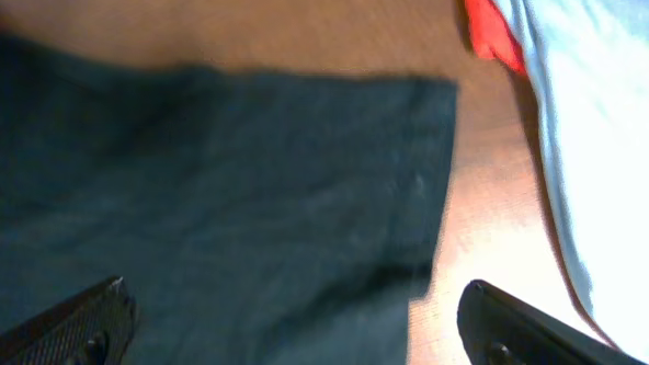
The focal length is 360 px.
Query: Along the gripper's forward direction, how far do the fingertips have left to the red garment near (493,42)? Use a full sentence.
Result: For the fingertips to be even with the red garment near (493,42), the arm must advance 7 inches.
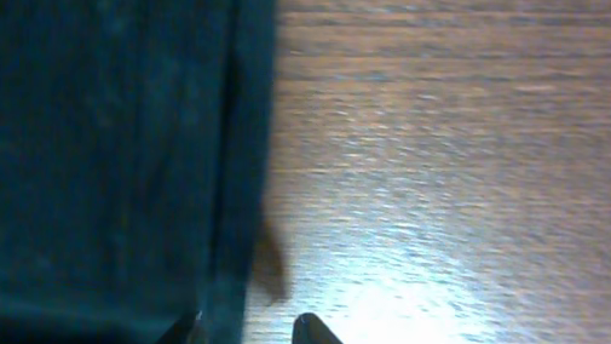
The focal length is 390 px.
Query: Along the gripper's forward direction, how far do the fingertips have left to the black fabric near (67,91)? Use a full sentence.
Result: For the fingertips to be even with the black fabric near (67,91), the arm must advance 1 inch.
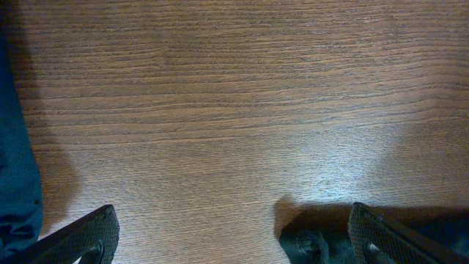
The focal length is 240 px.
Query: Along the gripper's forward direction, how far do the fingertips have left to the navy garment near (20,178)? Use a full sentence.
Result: For the fingertips to be even with the navy garment near (20,178), the arm must advance 2 inches.
